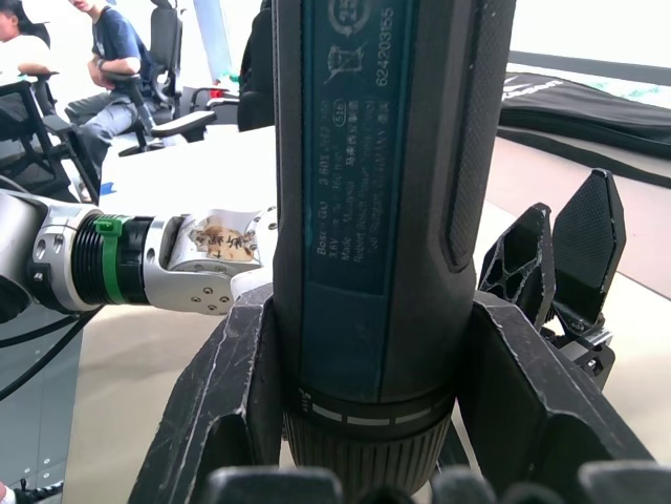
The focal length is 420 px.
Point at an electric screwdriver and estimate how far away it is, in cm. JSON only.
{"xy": [388, 84], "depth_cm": 5.7}
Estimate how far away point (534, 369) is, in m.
0.061
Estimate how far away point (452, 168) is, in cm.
6.0
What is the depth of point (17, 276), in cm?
22.6
